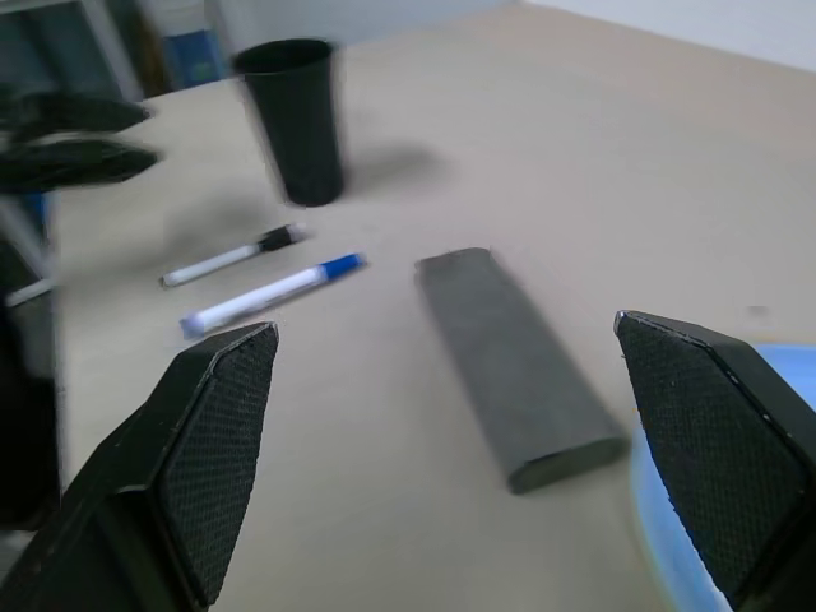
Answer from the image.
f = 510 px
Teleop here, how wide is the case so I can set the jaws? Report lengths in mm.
56
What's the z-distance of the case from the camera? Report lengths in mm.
265
